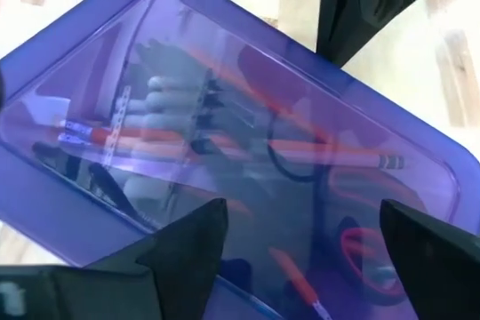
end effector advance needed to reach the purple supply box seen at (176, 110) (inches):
2.3
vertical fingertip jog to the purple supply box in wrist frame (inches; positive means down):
-1.1
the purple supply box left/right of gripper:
left
